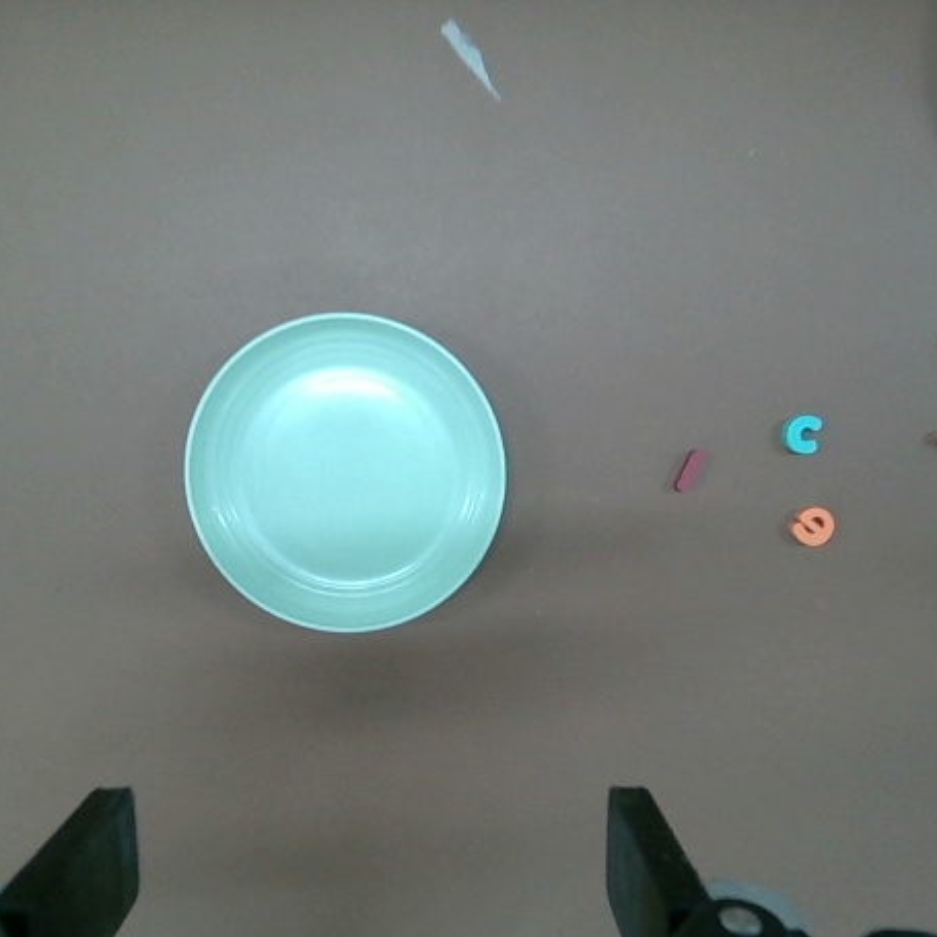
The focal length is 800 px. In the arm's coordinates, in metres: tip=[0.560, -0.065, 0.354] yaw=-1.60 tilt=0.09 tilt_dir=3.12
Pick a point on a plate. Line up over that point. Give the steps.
Plate: at (342, 452)
Spot straight below the gripper: (407, 503)
Gap right in the picture ≈ -0.040 m
Gap up in the picture ≈ 0.034 m
Picture right, in the arm's axes = (cos(yaw), sin(yaw)) = (cos(-1.60), sin(-1.60)) = (-0.029, -1.000)
Picture up, in the arm's axes = (-sin(yaw), cos(yaw)) = (1.000, -0.029)
Move = gap right * picture right + gap up * picture up = -0.040 * (-0.029, -1.000) + 0.034 * (1.000, -0.029) = (0.035, 0.039) m
New position = tip + move = (0.560, -0.065) + (0.035, 0.039) = (0.595, -0.026) m
Distance to move = sqrt(0.035^2 + 0.039^2) = 0.052 m
Lined up to begin with (within 0.02 m)? 0.052 >= 0.02, so no
